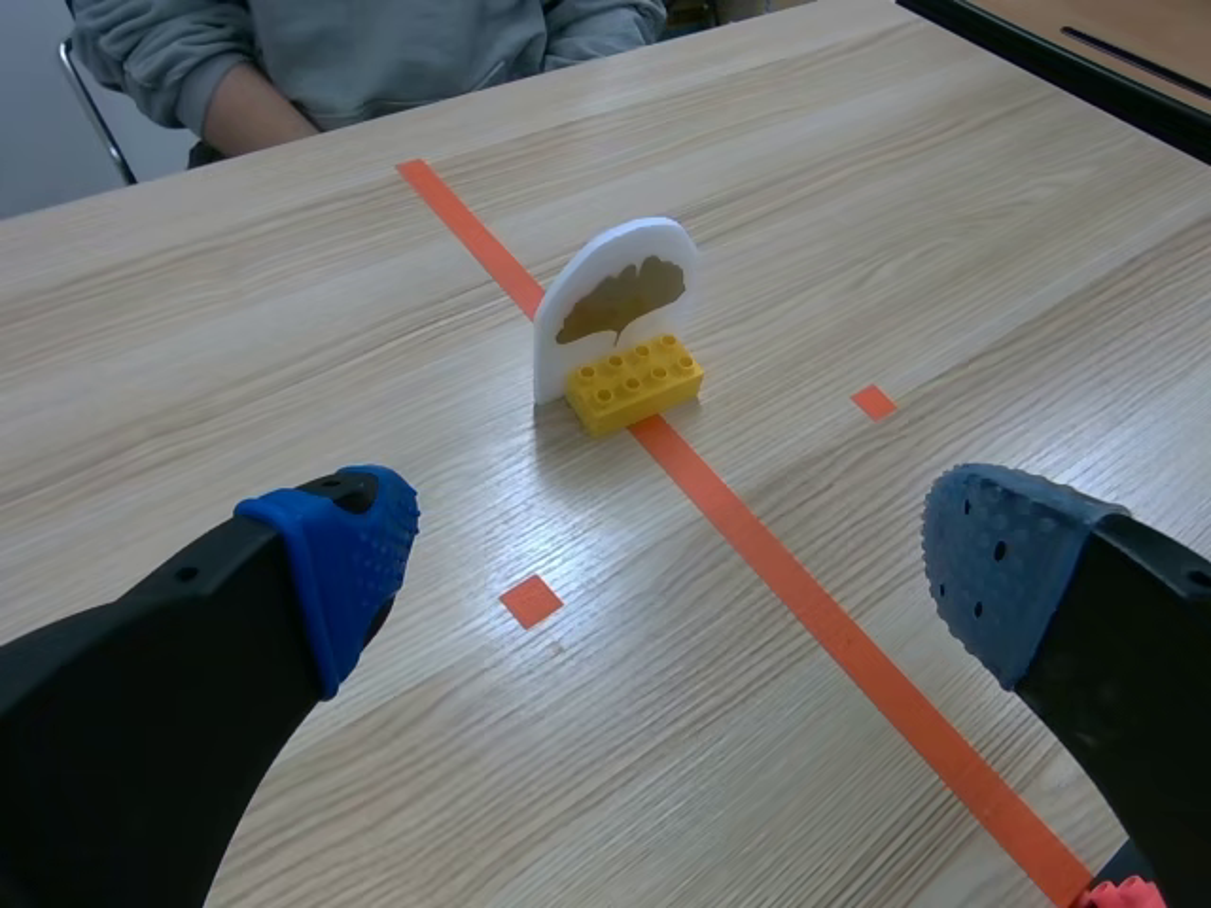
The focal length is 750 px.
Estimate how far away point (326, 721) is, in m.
0.29
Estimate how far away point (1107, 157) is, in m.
0.57
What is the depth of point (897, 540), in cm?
35.3
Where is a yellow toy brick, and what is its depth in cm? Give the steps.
Pixel: (619, 388)
Edge pixels: (574, 407), (696, 360)
Span in pixels = sqrt((696 - 574)^2 + (407 - 360)^2) = 131 px
True span ≈ 6.9 cm
Distance = focal length * true span / span in pixels = 750 * 6.9 / 131 = 39.5 cm
